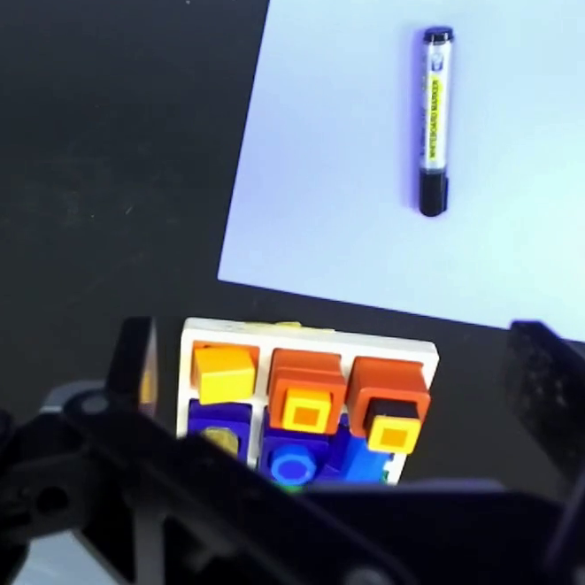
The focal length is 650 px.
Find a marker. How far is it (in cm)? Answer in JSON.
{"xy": [439, 34], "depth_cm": 39.5}
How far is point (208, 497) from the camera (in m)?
0.09
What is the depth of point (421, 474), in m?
0.63
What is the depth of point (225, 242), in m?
0.51
